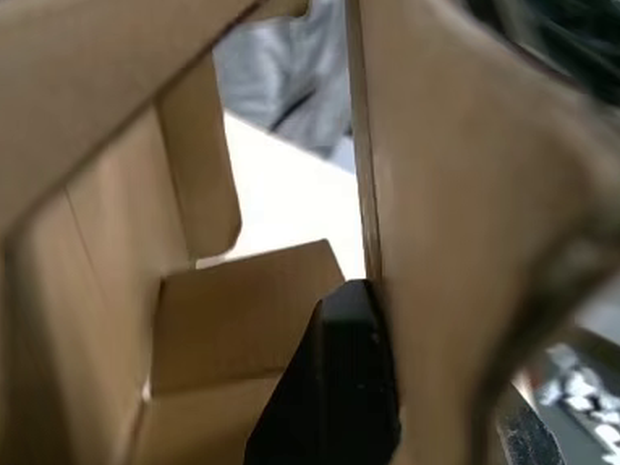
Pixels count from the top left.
(1) what depth is the point at (57, 85) at
Tell me briefly.
Solution: The depth is 6.8 cm.
(2) Depth ordering question: the point at (525, 365) in front of the point at (347, 379) relative to the camera?
Solution: yes
(3) How far does the point at (83, 36) lie from the point of view of this shot? Tell me briefly.
Solution: That's 6.6 cm.
(4) What distance is there between the point at (355, 357) and the point at (57, 85)? Tell me briefly.
Solution: Estimated: 4.4 cm.
(5) What's the distance to the point at (355, 357) from the camera position? Tell me briefly.
Solution: Roughly 7.2 cm from the viewpoint.
(6) If I'm looking through this camera, how far away is the point at (345, 405)? Tell me briefly.
Solution: Close to 6.9 cm.
(7) Tell me how far into the scene the point at (246, 464) sits, measured from the camera. Tell me briefly.
Solution: 6.2 cm from the camera.
